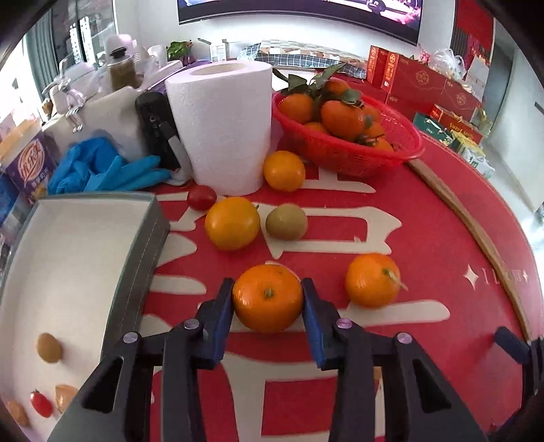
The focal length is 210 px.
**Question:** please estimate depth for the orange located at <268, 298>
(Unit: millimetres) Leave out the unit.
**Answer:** 95

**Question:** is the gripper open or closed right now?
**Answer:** The gripper is partly closed, with its fingers on either side of an orange fruit.

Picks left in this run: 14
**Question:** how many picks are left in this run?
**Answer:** 14 picks

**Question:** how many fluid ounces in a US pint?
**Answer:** 16 fluid ounces

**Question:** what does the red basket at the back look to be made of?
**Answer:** Plastic

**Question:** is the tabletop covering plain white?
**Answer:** No, it's red with a pale pattern.

